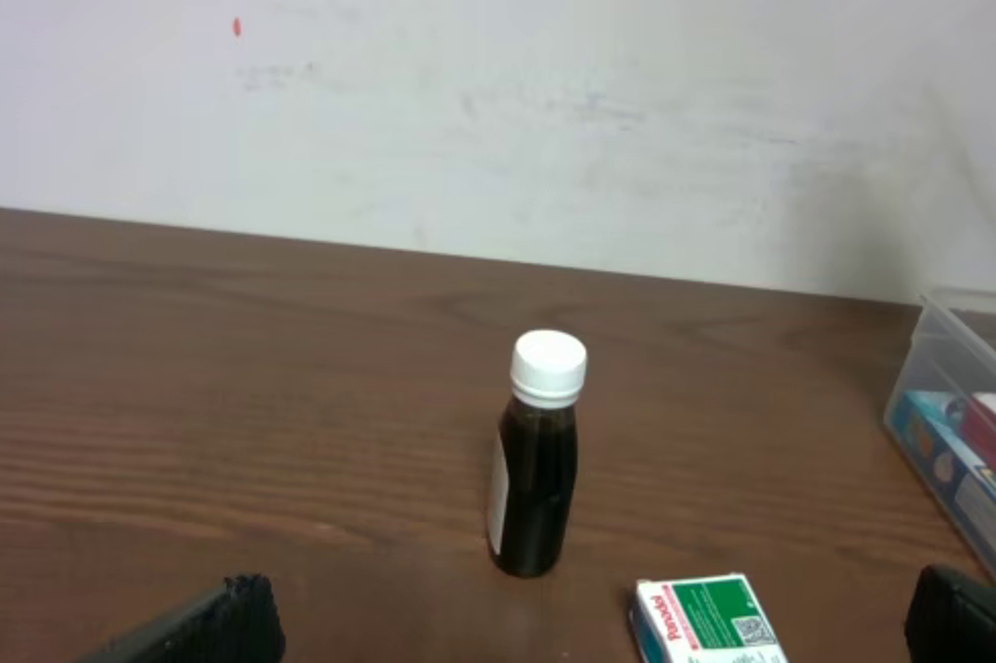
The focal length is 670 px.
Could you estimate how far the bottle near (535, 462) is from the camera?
277mm
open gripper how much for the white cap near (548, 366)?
28mm
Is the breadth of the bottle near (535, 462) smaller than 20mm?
No
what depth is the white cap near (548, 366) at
260mm
